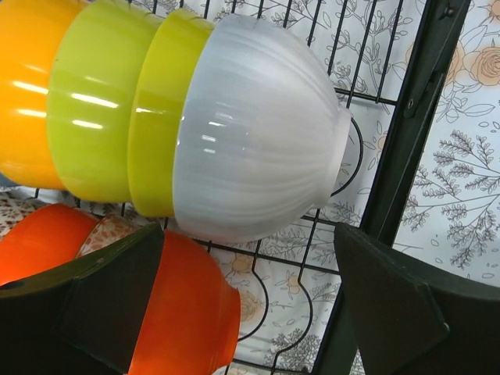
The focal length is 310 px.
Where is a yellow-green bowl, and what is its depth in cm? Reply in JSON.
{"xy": [103, 48], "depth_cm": 12.6}
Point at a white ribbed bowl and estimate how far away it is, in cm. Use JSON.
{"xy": [264, 129], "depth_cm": 11.4}
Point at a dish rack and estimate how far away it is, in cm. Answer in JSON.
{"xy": [320, 347], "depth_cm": 23.6}
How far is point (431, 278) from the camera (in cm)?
8.1
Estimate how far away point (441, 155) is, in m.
0.227
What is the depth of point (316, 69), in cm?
13.1
